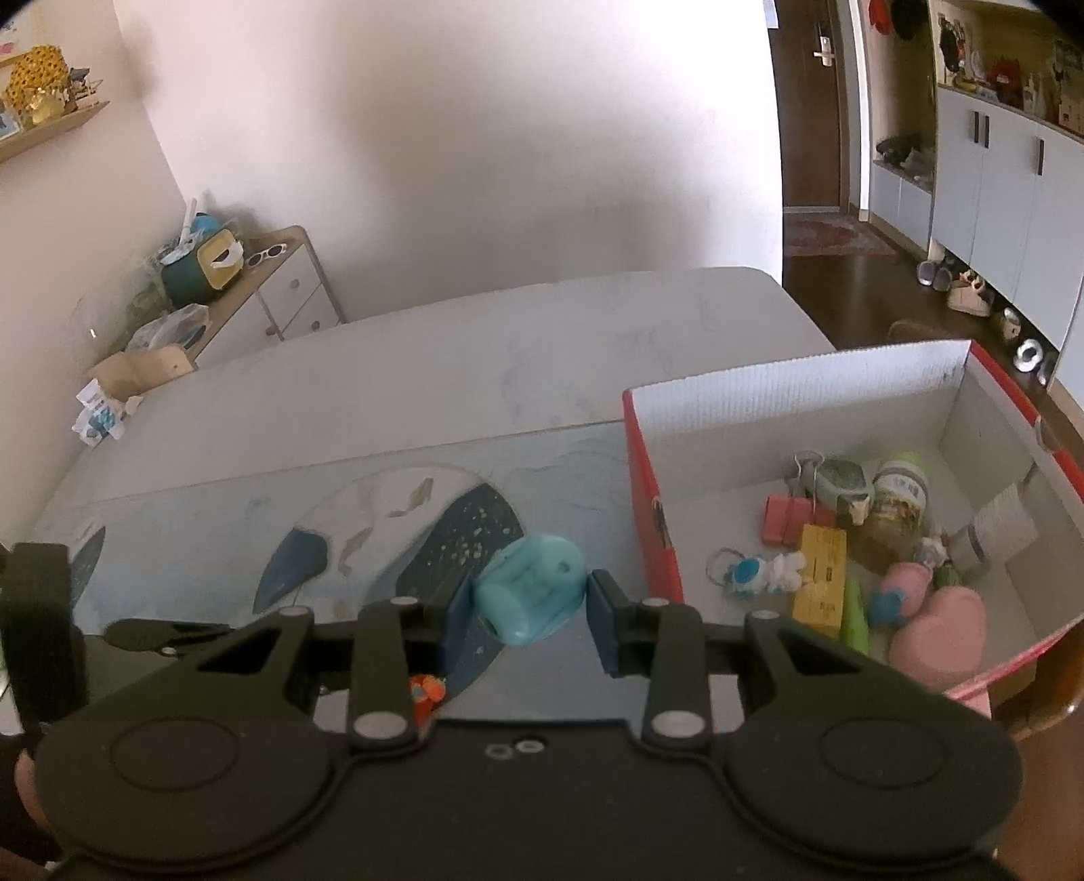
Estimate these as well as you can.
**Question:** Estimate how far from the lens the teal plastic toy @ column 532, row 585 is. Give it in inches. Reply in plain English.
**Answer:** It's roughly 5.1 inches from the lens.

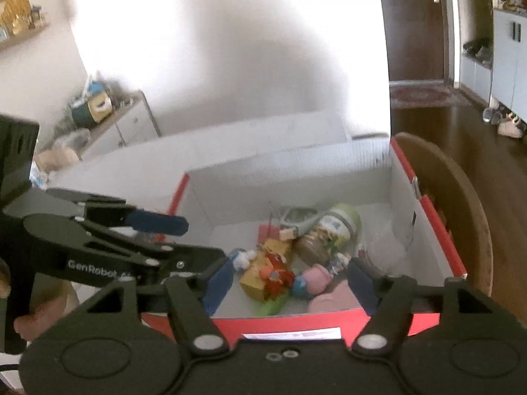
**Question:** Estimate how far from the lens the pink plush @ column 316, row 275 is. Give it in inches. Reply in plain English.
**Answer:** It's roughly 11.4 inches from the lens.

